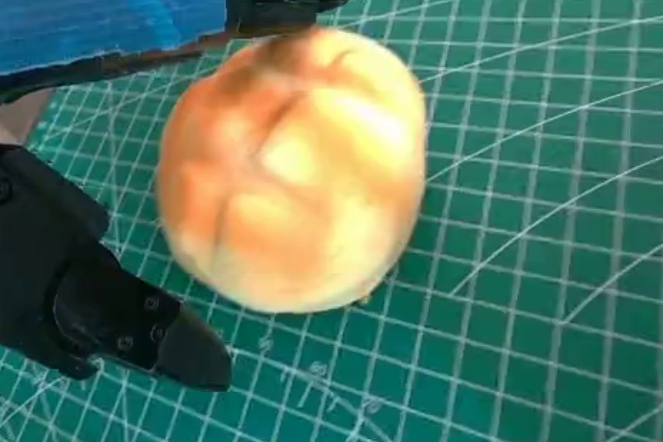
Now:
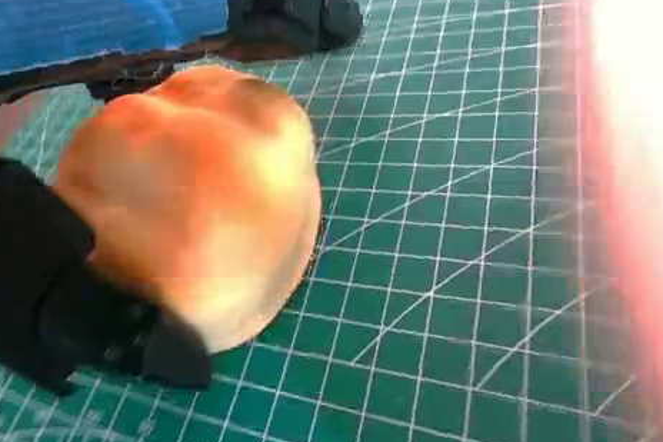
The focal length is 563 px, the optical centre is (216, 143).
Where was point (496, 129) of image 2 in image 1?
[588, 66]
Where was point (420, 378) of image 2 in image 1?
[514, 310]
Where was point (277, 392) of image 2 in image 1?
[383, 319]
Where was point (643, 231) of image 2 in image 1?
out of view
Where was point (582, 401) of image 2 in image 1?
[662, 336]
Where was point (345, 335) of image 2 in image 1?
[442, 269]
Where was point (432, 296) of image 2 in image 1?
[524, 236]
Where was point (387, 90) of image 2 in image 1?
[472, 15]
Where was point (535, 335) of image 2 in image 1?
[621, 276]
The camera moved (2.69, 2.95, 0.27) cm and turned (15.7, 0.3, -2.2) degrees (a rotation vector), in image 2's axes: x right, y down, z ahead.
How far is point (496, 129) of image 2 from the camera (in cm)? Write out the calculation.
Same point in image 1: (588, 66)
Lens distortion: small
With the camera's turn undone = (588, 66) rotated by (-15.7, -0.3, 2.2) degrees = (585, 236)
Shift in y = 236 - 129 = 107 px
Pixels from centre = 236 - 143 = 93 px
Depth = (focal length · move down - pixels from centre · move ahead) / shift = (563 · 2.95 - 93 · 0.27) / 107 = (1660.85 - 25.11) / 107 = 1635.74 / 107 = 15.3 cm
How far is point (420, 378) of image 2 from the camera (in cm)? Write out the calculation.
Same point in image 1: (514, 310)
Lens distortion: small
With the camera's turn undone = (514, 310) rotated by (-15.7, -0.3, 2.2) degrees = (540, 511)
Shift in y = 511 - 378 = 133 px
Pixels from centre = 511 - 143 = 368 px
Depth = (focal length · move down - pixels from centre · move ahead) / shift = (563 · 2.95 - 368 · 0.27) / 133 = (1660.85 - 99.36) / 133 = 1561.49 / 133 = 11.7 cm
